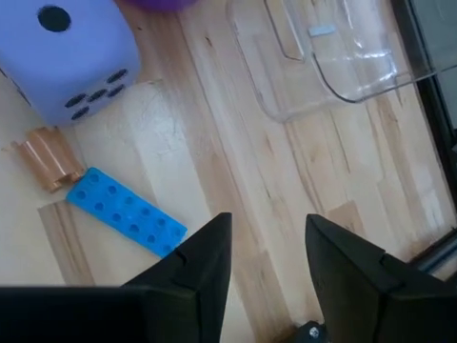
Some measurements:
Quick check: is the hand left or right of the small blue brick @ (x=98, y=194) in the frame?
Right
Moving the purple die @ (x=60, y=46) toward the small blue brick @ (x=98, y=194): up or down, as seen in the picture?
Down
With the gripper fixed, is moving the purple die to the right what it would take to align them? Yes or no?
Yes
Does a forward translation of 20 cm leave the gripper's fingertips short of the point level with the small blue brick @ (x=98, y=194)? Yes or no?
No
